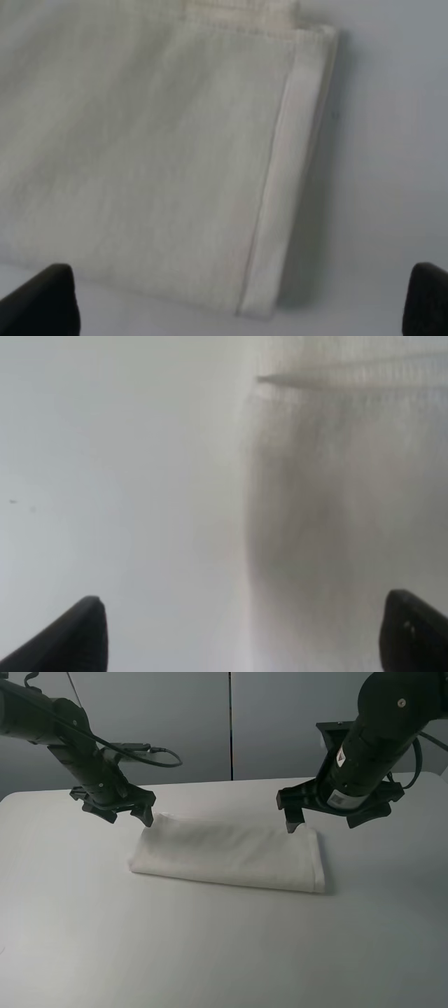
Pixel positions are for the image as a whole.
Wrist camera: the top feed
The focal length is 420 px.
What's the camera's distance to the spot at 187,118? Measure in centimetres.
Answer: 24.2
Looking at this photo, what's the depth of the spot at 129,201? Measure in centimetres.
Answer: 24.4
In three-dimensional space, how far apart are the spot at 193,74 and the spot at 388,205? Measure in centimetres.
Answer: 13.4
